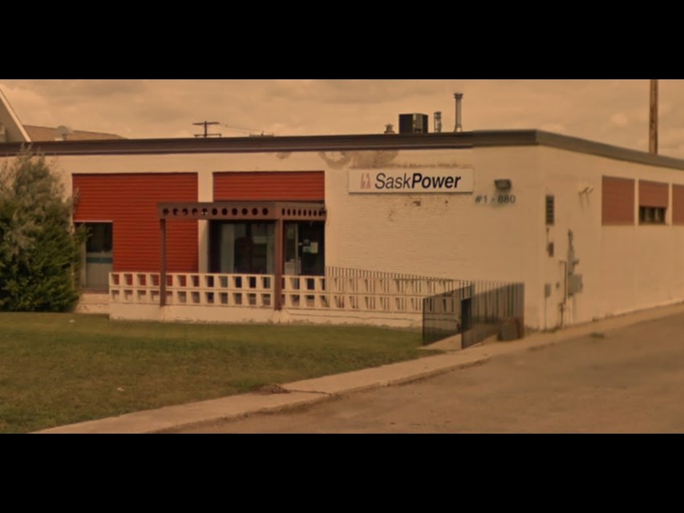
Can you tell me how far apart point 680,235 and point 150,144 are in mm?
20840

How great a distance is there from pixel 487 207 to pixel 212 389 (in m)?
14.5

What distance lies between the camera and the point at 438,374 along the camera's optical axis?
770 inches

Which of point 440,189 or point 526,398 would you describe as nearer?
point 526,398

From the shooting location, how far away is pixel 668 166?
40.2 m

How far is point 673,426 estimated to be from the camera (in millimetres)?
13615

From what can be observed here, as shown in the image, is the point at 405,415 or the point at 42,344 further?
the point at 42,344

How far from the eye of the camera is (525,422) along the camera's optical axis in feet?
45.8

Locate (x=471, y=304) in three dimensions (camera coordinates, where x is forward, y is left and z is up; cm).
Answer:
(2541, -300, -113)

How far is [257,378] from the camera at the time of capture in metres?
17.9

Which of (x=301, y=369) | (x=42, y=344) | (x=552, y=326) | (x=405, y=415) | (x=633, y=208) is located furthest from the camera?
(x=633, y=208)

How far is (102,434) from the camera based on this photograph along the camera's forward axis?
12450mm

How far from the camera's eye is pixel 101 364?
1939 centimetres

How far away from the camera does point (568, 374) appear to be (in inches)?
777

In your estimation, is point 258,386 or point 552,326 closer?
point 258,386

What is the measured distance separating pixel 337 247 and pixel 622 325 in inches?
334

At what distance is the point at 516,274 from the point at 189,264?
404 inches

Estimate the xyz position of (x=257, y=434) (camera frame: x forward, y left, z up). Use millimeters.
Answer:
(12876, 992, -2092)

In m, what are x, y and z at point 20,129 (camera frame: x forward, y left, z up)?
(41.51, 12.23, 4.83)

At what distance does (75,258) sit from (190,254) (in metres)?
3.89

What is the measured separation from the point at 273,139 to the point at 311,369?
1398 centimetres

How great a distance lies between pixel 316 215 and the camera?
31.2 m

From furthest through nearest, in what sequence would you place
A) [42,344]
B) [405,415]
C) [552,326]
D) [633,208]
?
[633,208]
[552,326]
[42,344]
[405,415]
